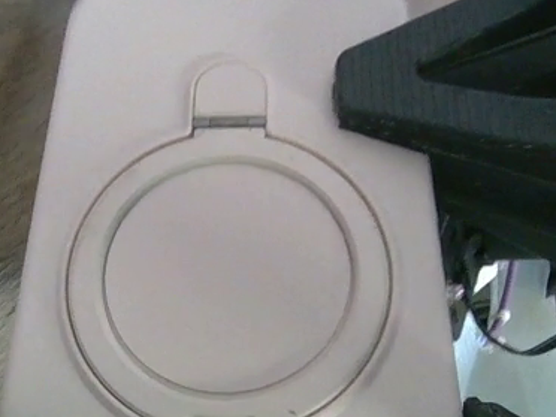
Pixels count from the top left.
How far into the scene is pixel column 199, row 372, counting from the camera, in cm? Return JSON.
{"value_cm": 9.1}
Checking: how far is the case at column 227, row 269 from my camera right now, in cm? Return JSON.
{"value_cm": 9.9}
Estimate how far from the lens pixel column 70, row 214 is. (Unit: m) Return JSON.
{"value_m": 0.100}
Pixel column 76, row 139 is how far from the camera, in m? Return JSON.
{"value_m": 0.107}
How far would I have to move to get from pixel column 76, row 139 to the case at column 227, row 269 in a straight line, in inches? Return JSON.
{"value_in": 1.5}
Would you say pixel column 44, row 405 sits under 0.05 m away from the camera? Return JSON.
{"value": false}
